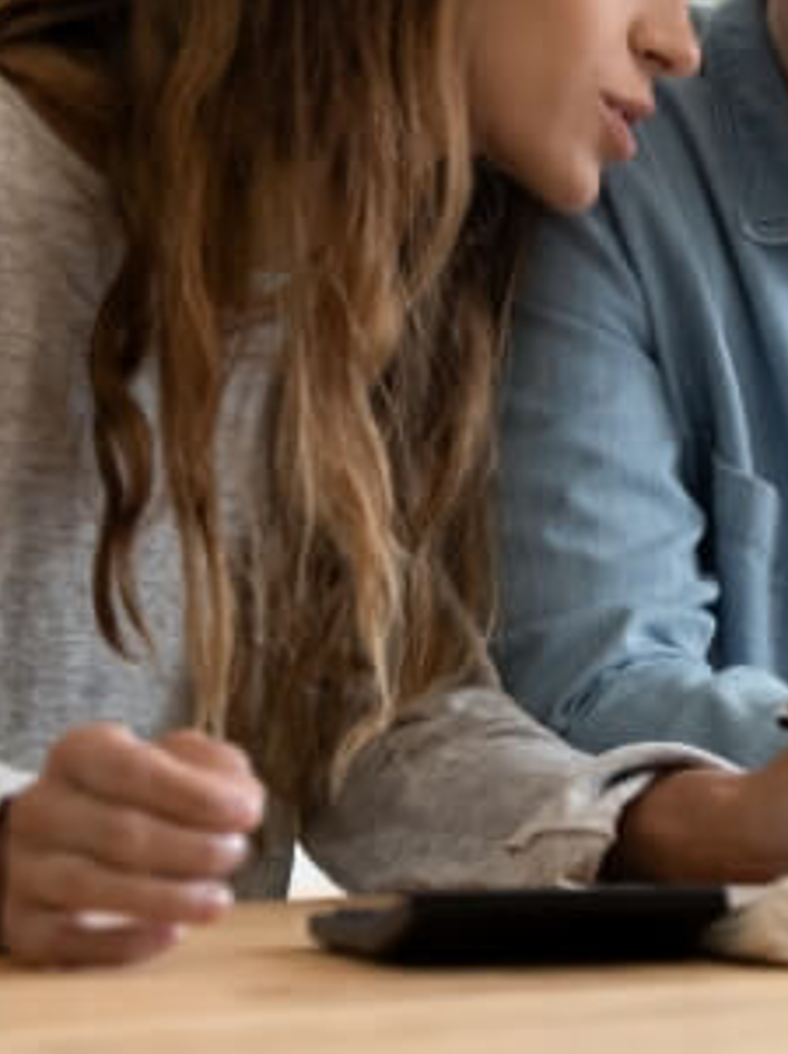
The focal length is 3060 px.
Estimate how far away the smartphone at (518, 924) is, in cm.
104.8
